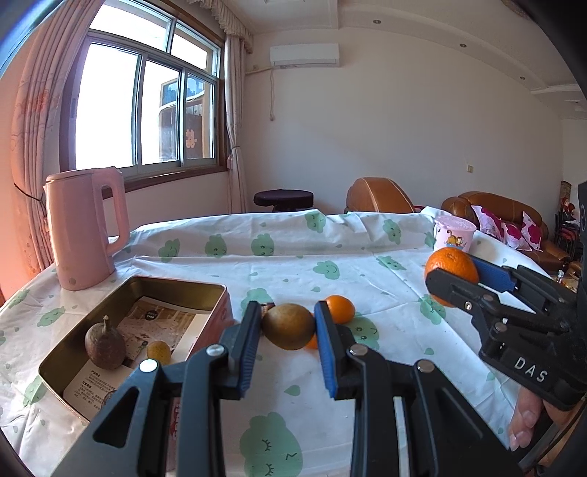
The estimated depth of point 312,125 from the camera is 87.6 inches.
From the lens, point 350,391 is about 2.6 inches away.
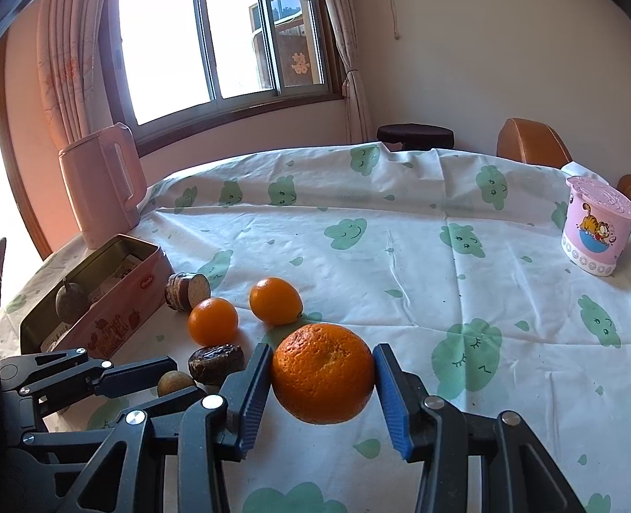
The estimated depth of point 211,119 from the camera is 48.3 inches.
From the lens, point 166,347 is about 7.3 inches away.
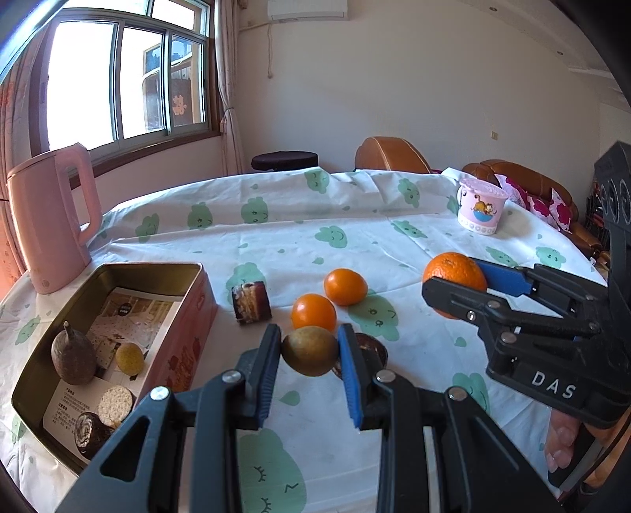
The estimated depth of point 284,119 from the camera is 82.2 inches.
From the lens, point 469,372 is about 5.9 inches away.
